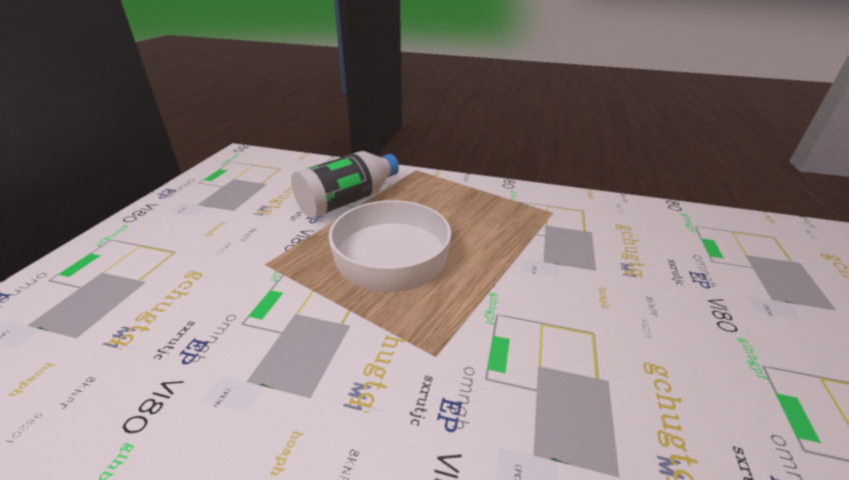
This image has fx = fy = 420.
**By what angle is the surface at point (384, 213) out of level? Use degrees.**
about 84°

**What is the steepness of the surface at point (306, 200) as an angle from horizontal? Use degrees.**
about 90°

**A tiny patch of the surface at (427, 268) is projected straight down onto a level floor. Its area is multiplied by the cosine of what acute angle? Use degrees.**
about 86°

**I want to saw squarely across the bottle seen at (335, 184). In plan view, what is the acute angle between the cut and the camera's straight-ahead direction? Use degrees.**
about 42°

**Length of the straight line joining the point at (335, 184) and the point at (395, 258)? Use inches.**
about 5.0 inches

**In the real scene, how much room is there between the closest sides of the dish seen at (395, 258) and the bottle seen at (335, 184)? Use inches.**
about 1.6 inches

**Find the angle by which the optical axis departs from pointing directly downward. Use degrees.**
about 55°

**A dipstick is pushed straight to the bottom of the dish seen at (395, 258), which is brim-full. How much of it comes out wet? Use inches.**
about 1.1 inches

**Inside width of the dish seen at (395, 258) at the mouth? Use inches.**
about 4.9 inches

